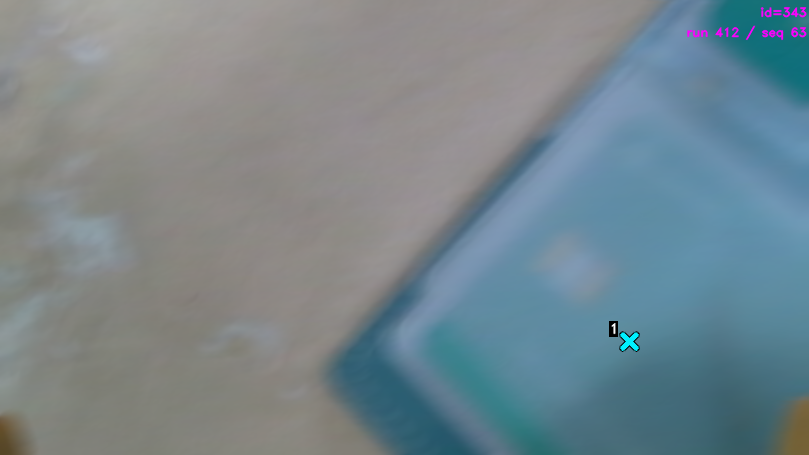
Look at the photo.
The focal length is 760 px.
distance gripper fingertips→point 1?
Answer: 47 mm
